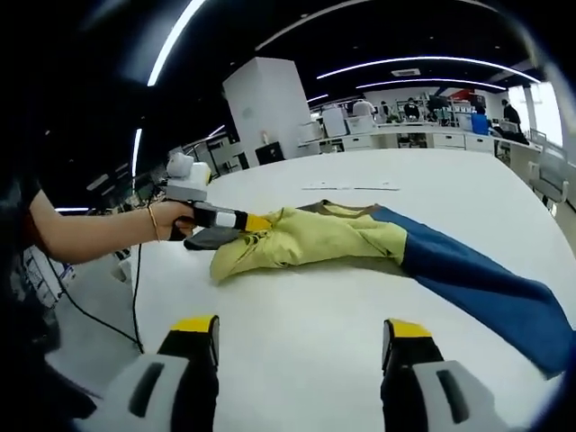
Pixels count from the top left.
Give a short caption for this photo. Handling a shirt with a hand-held gripper
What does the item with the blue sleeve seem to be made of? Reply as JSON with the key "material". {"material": "fabric"}
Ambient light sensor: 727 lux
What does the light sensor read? The ambient light sensor reads 727 lux.
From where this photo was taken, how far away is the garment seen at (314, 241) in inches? Looking through the camera, the garment seen at (314, 241) is about 10.2 inches away.
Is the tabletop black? No, the tabletop is white.
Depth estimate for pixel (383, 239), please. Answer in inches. The estimated depth of pixel (383, 239) from the camera is 8.6 inches.
